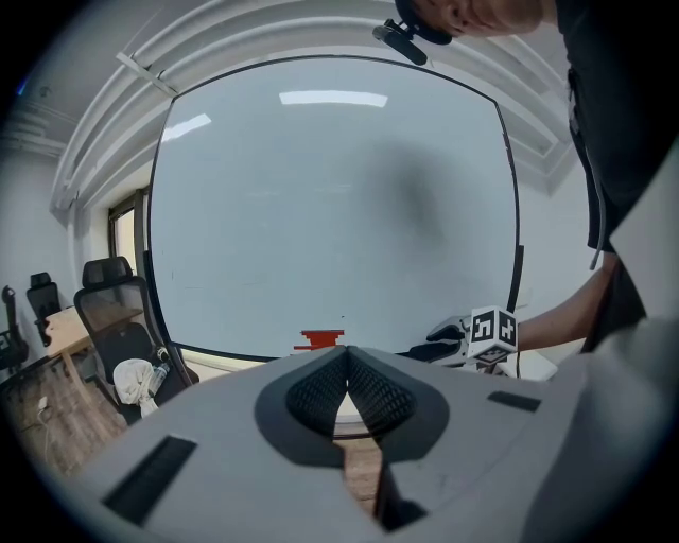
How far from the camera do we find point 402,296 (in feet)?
1.234

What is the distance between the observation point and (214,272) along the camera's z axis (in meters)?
0.341

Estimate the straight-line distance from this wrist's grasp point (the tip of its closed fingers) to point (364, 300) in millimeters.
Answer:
267

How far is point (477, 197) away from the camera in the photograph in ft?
1.129

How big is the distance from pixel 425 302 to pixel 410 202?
0.835 feet

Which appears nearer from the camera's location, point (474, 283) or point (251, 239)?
point (251, 239)

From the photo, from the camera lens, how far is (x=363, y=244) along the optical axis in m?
0.350

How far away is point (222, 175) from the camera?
0.304 metres

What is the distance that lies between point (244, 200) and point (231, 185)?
0.057 metres

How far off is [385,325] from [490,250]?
0.382 m

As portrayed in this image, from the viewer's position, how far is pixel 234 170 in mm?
304

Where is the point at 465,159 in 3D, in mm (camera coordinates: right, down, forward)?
(339, -303, 325)

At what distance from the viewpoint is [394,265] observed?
362 mm

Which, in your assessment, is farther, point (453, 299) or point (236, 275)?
point (453, 299)

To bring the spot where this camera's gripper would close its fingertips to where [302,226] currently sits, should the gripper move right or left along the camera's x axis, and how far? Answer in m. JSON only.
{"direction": "left", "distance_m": 0.093}

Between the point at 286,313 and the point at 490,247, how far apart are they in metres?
0.594

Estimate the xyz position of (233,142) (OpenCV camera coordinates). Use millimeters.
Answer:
(-269, -315, 291)

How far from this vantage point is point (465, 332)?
269 millimetres

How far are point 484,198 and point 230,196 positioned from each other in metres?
0.669

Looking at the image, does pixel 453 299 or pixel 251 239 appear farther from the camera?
pixel 453 299

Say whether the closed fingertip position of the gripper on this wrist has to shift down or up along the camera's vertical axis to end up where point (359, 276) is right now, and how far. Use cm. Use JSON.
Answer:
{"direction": "up", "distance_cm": 3.7}

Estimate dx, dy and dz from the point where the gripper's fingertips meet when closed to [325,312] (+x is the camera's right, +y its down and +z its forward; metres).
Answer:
(-0.048, 0.050, 0.262)

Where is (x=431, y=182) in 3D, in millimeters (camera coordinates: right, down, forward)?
(217, -211, 333)

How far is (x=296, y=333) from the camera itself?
37.8cm

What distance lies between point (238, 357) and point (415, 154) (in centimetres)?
72.1
